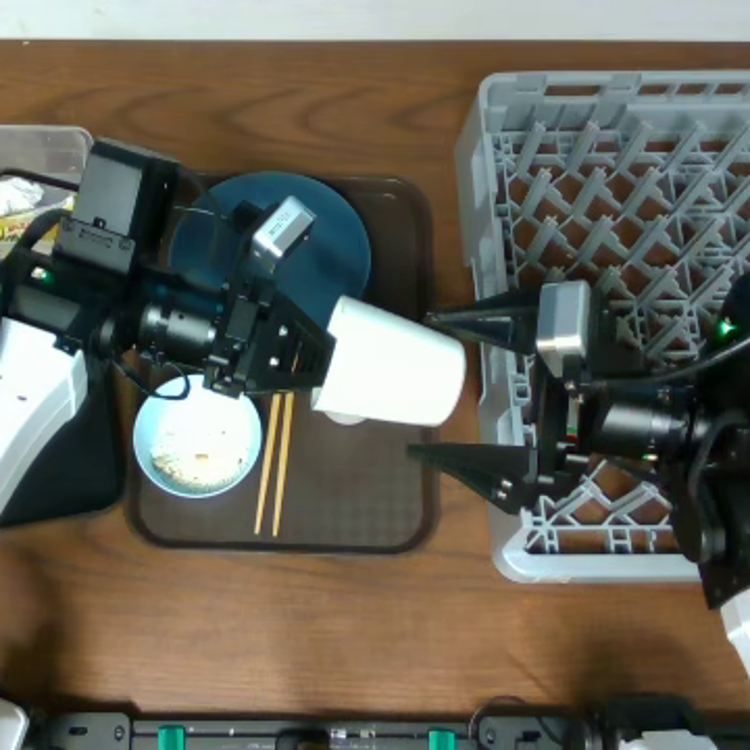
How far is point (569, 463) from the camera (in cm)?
53.7
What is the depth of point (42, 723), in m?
0.727
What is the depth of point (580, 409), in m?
0.543
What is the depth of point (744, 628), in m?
0.488
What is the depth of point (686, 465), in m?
0.526
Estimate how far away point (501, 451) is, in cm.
54.4
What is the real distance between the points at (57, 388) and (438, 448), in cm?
22.5
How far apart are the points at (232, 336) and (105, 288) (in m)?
0.112
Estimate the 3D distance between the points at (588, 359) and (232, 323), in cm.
22.2
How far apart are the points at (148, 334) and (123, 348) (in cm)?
3.5
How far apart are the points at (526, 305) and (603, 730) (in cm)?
33.8
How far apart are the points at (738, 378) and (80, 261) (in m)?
0.378
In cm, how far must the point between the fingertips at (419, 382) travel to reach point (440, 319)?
4.6
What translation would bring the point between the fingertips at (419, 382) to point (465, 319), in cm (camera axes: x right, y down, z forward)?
3.1, -4.0, 0.9
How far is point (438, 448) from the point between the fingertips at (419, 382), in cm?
5.3
